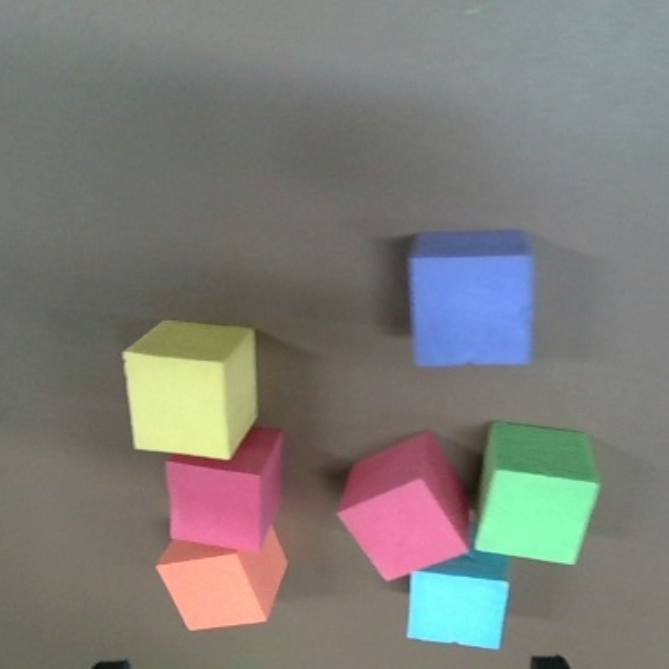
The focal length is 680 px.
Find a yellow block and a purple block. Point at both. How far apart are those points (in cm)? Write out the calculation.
Yellow block: pixel (190, 370), depth ≈ 37.5 cm
Purple block: pixel (469, 277), depth ≈ 33.3 cm
Offset in the image plane ≈ 15.5 cm
Depth offset = 37.5 - 33.3 = 4.2 cm
Distance = √(offset in the image plane² + depth offset²) = √(15.5² + 4.2²) = 16.1 cm
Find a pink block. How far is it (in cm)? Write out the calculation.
Position in the image: (403, 506)
Edges: (380, 453), (429, 564)
Size in pixels = √((429 - 380)² + (564 - 453)²) = 121 px
Real size ≈ 7.8 cm
Depth = focal length × real size / size in pixels = 680 × 7.8 / 121 = 43.8 cm
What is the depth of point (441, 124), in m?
0.355
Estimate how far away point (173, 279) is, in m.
0.416
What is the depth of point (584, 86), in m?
0.338
